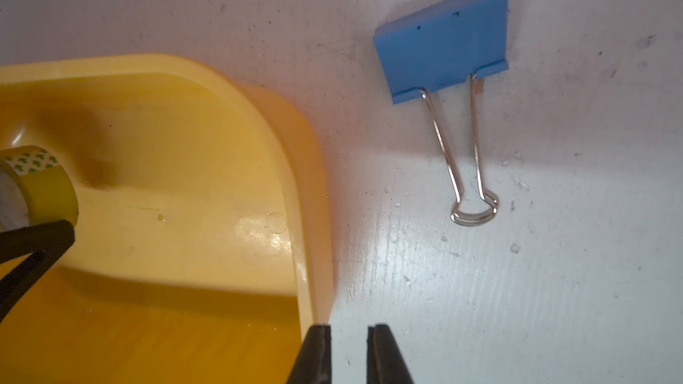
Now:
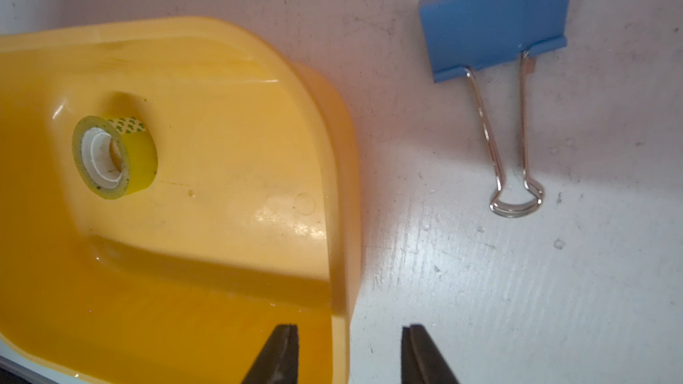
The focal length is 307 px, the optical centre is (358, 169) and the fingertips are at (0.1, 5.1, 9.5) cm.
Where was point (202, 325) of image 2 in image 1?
[176, 351]
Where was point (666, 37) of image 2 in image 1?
[592, 60]
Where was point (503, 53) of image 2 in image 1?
[454, 76]
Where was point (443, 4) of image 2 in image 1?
[395, 34]
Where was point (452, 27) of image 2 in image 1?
[405, 55]
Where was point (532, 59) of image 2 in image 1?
[480, 80]
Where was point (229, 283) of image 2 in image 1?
[202, 306]
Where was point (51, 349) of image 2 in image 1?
out of view
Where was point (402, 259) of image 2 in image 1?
[374, 271]
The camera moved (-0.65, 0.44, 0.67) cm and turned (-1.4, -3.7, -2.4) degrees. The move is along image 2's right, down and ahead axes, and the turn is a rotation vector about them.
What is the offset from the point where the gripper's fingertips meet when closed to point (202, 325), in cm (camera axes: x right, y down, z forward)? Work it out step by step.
Same point in image 1: (176, 351)
Lens distortion: small
Corrected for the turn = (176, 351) rotated by (1.4, 3.7, 2.4) degrees = (197, 328)
Shift in x = 197 - 202 = -5 px, too small to triangulate
Depth by eye ≈ 19.5 cm
Right of the camera ≈ -9.9 cm
Down from the camera ≈ 9.3 cm
From the fingertips = (right, down, depth) - fingertips = (-9.9, 9.3, 19.5) - (0.1, 5.1, 9.5) = (-10.0, 4.2, 10.0) cm
Between the fingers? no
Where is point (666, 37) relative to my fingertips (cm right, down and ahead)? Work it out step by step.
Same point in image 1: (592, 60)
Lens distortion: small
Corrected for the turn = (592, 60) rotated by (1.4, 3.7, 2.4) degrees = (632, 56)
Shift in x = 632 - 666 = -34 px
Pixels from centre = 632 - 358 = 274 px
Depth = (focal length × move right - pixels from centre × move ahead) / shift = (307 × (-0.65) - 274 × 0.67) / (-34) = (-199.55 - 183.58) / (-34) = -383.13 / (-34) = 11.3 cm
Right of the camera ≈ 11.4 cm
Down from the camera ≈ -4.5 cm
From the fingertips = (right, down, depth) - fingertips = (11.4, -4.5, 11.3) - (0.1, 5.1, 9.5) = (11.3, -9.6, 1.8) cm
Between the fingers? no
